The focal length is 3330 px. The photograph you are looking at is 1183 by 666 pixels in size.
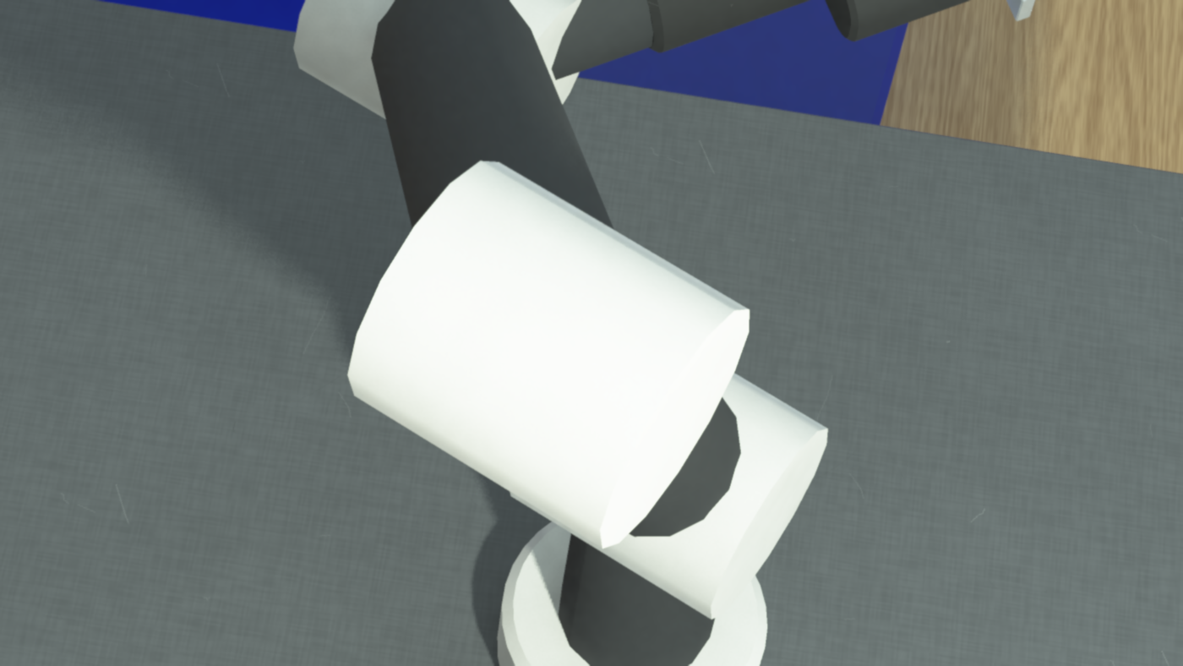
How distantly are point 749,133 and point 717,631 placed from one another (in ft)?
0.844

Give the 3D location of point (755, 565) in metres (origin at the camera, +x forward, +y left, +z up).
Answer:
(1.162, -0.057, -0.081)

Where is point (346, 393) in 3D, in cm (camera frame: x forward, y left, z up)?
(132.8, 9.8, -2.4)

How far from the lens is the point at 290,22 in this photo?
7.583 feet

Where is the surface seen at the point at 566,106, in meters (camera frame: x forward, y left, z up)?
(1.411, 0.011, 0.096)

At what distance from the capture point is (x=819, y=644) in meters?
1.287

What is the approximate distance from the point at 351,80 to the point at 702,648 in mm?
248

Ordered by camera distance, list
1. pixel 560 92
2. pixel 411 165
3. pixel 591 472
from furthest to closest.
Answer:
pixel 560 92
pixel 411 165
pixel 591 472

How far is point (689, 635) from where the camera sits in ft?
3.980

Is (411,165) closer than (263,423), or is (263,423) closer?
(411,165)

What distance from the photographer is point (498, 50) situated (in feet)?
3.605

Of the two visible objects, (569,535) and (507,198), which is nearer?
(507,198)

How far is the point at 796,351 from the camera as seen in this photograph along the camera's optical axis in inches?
53.41

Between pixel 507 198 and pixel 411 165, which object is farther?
pixel 411 165

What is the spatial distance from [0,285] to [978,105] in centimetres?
113.8

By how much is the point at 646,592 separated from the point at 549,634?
0.080 m

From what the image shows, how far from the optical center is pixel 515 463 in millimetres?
896

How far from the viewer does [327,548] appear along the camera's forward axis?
1290 millimetres

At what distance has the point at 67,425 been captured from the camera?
1.309 metres

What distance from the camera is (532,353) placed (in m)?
0.883

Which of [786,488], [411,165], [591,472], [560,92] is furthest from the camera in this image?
[560,92]

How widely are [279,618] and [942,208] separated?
1.106 ft

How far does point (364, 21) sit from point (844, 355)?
27.6 cm
